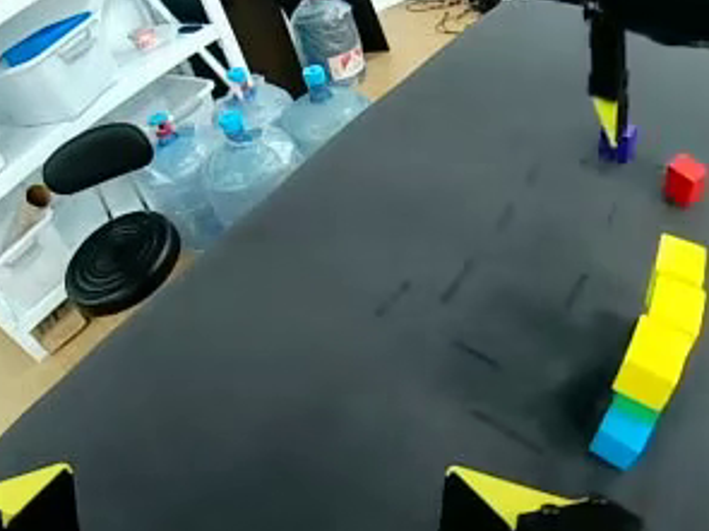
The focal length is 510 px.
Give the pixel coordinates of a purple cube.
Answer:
(623, 147)

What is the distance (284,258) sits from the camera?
0.43 meters

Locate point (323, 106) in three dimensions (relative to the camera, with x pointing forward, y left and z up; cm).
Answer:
(134.0, 7.5, 43.4)

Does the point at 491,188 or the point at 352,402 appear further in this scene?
the point at 491,188

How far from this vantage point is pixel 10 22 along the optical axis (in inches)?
51.28

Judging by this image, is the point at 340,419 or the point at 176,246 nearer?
the point at 340,419

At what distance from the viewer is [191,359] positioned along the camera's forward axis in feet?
1.23

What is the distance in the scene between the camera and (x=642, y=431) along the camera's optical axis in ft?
0.76

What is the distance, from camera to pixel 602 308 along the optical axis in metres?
0.34

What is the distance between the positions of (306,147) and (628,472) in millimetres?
1194

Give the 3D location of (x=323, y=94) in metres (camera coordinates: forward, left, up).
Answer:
(1.324, 0.073, 0.464)

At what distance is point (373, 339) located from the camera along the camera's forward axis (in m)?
0.36

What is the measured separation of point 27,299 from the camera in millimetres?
1326

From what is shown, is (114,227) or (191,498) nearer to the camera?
(191,498)

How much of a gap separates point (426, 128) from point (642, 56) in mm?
351

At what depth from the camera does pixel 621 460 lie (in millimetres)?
251

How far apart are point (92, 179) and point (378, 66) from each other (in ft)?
4.93

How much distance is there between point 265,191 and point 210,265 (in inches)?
32.29
